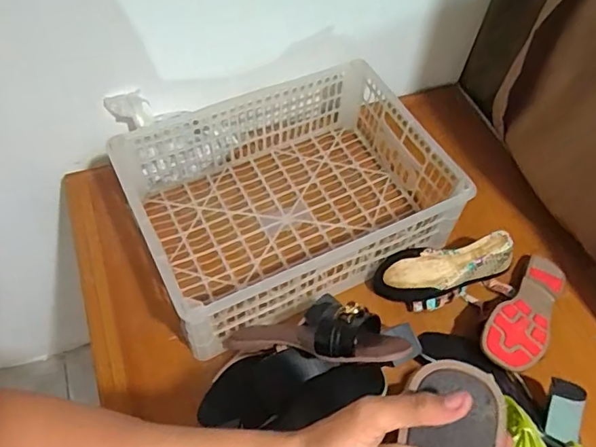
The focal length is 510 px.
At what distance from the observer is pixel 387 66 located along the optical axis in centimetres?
94.8

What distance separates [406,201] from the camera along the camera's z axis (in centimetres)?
86.3

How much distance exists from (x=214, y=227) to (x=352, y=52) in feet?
1.272

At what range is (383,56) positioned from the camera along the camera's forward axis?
36.42 inches

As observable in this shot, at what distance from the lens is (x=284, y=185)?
0.884 m

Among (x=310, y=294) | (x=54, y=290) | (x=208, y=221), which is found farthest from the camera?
(x=54, y=290)

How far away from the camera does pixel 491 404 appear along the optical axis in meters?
0.318

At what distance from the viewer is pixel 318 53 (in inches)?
34.41

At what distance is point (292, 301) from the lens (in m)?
0.745

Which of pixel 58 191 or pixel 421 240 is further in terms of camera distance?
pixel 58 191

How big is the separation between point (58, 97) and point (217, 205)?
0.982ft

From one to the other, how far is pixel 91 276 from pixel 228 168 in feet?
0.936

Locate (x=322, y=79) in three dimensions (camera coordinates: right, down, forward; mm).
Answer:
(42, -242, 864)

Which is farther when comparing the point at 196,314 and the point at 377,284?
the point at 377,284

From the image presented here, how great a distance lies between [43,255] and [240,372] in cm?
51.9

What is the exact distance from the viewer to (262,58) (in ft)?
2.812

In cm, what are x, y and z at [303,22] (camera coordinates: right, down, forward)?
(0.8, -32.3, 82.5)

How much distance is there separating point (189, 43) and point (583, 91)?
1.924ft

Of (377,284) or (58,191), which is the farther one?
(58,191)

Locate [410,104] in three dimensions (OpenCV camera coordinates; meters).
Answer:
(0.221, -0.233, 1.013)

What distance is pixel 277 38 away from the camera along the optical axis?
0.836 meters

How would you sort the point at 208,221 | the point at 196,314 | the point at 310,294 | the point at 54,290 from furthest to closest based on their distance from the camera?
1. the point at 54,290
2. the point at 208,221
3. the point at 310,294
4. the point at 196,314

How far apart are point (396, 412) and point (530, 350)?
46.1 cm
